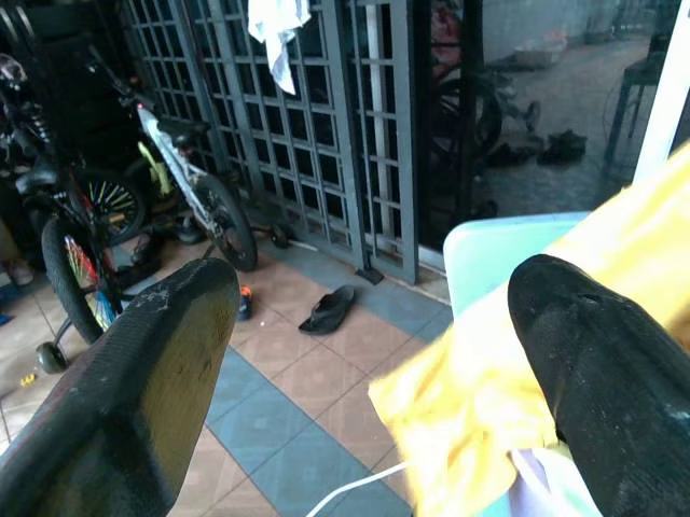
estimated 3D distance, the point at <249, 418> to the point at <198, 18> - 1.34 m
camera-to-point at <361, 253> distance - 1.43 m
which nearer the point at <618, 316> vs the point at <399, 271> - The point at <618, 316>
the point at <249, 418>/the point at <414, 206> farther from lens - The point at <414, 206>
the point at <668, 99> depth (from camera) - 0.84 m
the point at <198, 18> distance to camera - 1.50 m
